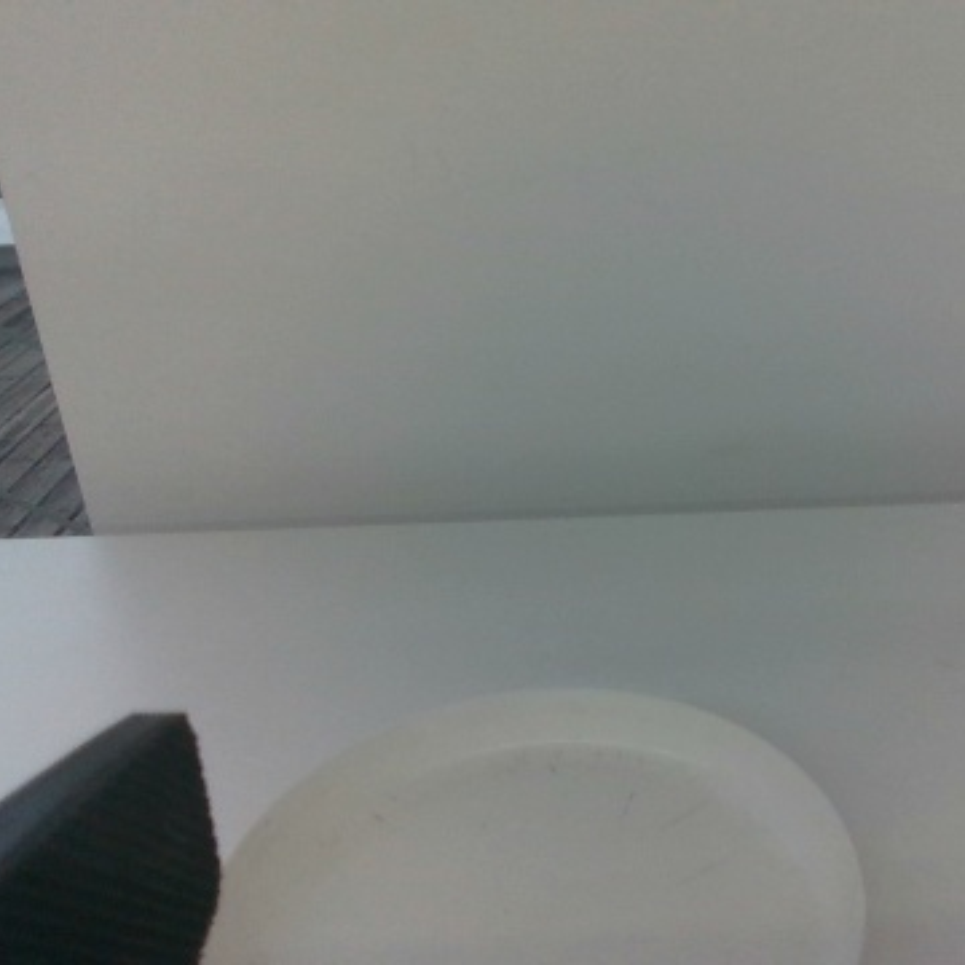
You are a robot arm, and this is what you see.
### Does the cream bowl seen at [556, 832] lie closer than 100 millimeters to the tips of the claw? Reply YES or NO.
NO.

